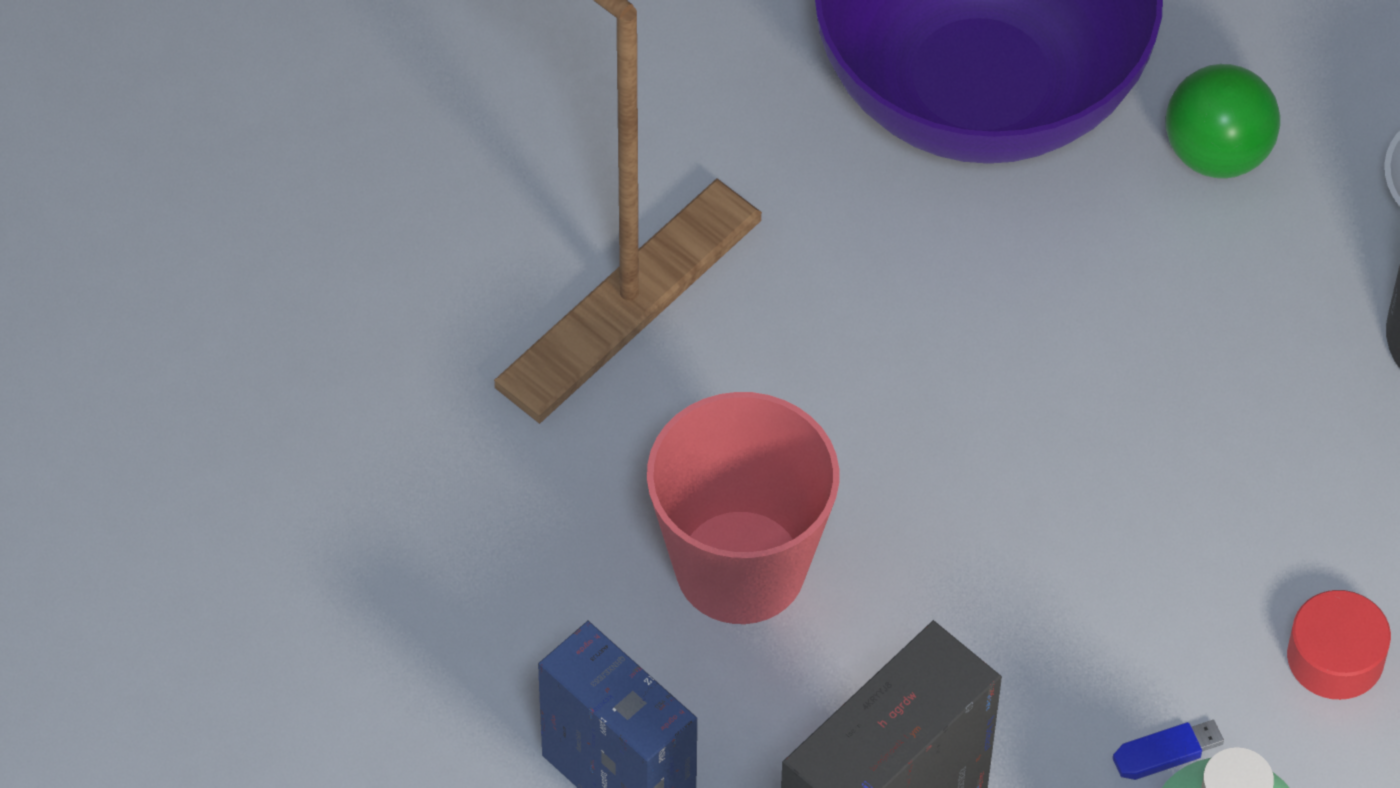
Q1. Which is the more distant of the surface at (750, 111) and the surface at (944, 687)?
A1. the surface at (750, 111)

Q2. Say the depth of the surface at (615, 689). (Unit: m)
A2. ~2.18 meters

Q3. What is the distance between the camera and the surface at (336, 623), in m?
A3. ~2.31 meters

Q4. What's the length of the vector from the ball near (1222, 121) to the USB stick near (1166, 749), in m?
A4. ~0.33 meters

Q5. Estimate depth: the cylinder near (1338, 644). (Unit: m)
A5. ~2.27 meters

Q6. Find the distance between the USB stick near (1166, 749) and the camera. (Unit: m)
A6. ~2.27 meters

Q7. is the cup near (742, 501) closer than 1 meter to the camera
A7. no

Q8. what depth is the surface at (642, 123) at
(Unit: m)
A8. ~2.46 meters

